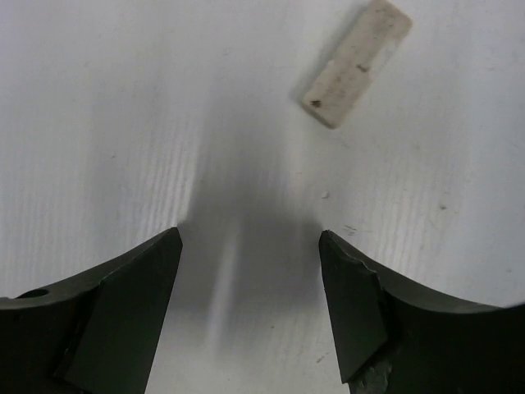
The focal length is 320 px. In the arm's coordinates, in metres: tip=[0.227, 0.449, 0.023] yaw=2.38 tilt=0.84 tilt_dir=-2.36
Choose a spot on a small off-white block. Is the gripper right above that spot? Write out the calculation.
Small off-white block: at (358, 63)
Going straight down, the gripper lands at: (249, 236)
Error right in the image ≈ 0.048 m
Error up in the image ≈ 0.079 m
Image right, in the arm's axes = (cos(yaw), sin(yaw)) = (cos(2.38), sin(2.38)) = (-0.724, 0.690)
Image up, in the arm's axes = (-sin(yaw), cos(yaw)) = (-0.690, -0.724)
Move = error right × image right + error up × image up = 0.048 × (-0.724, 0.690) + 0.079 × (-0.690, -0.724) = (-0.089, -0.024) m
Target = tip + move = (0.227, 0.449) + (-0.089, -0.024) = (0.138, 0.425) m
Length of the move = √((-0.089)² + (-0.024)²) = 0.092 m
Lined up (within 0.02 m)? 0.092 ≥ 0.02, so no
